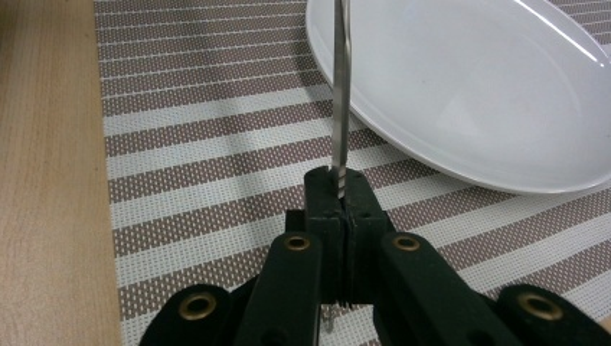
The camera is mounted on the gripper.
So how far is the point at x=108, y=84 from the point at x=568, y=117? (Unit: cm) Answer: 25.5 centimeters
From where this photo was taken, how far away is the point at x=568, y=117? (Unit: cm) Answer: 18.4 centimeters
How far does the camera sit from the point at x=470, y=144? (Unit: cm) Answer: 16.1 centimeters
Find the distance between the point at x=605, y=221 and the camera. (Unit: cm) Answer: 15.9 centimeters
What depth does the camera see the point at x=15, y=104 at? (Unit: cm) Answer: 14.0 centimeters
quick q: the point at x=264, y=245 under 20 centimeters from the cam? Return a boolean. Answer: True
